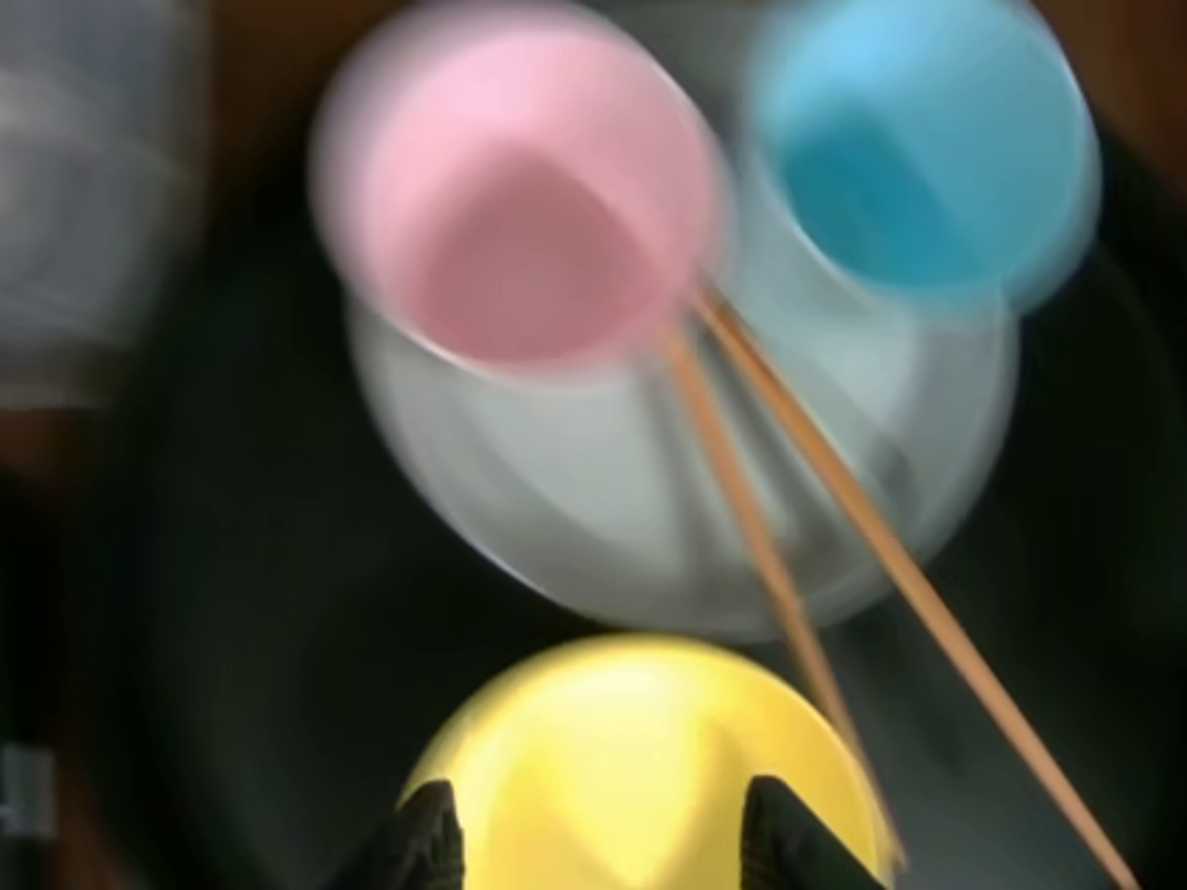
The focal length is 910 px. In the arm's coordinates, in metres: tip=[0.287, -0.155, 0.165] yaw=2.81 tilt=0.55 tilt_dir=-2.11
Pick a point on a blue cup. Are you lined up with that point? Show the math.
Blue cup: at (922, 166)
Going straight down, the gripper lands at: (535, 678)
Gap right in the picture: about 0.089 m
Gap up in the picture: about 0.126 m
Picture right, in the arm's axes = (cos(yaw), sin(yaw)) = (cos(2.81), sin(2.81)) = (-0.946, 0.326)
Picture up, in the arm's axes = (-sin(yaw), cos(yaw)) = (-0.326, -0.946)
Move = gap right * picture right + gap up * picture up = 0.089 * (-0.946, 0.326) + 0.126 * (-0.326, -0.946) = (-0.125, -0.090) m
New position = tip + move = (0.287, -0.155) + (-0.125, -0.090) = (0.162, -0.245) m
Length of the move = sqrt((-0.125)^2 + (-0.090)^2) = 0.154 m
Lined up (within 0.02 m)? 0.154 >= 0.02, so no
